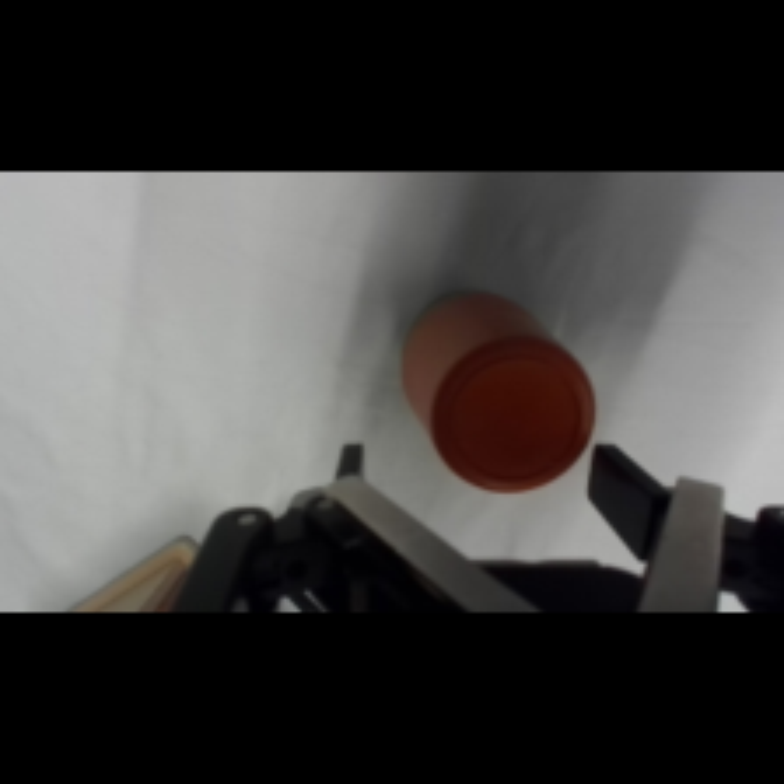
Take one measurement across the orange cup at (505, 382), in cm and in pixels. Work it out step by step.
Real size ≈ 6.1 cm
Endpoints: (437, 451), (551, 337)
Apparent size = √((551 - 437)² + (451 - 337)²) = 161 px
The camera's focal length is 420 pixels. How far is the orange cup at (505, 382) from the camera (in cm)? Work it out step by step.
Distance = focal length × real size / apparent size = 420 × 6.1 / 161 = 15.9 cm
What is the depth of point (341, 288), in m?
0.231
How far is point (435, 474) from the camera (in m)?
0.257
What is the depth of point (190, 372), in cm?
24.5
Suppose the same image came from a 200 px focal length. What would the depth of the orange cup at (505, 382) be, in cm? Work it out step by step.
Distance = focal length × real size / apparent size = 200 × 6.1 / 161 = 7.6 cm
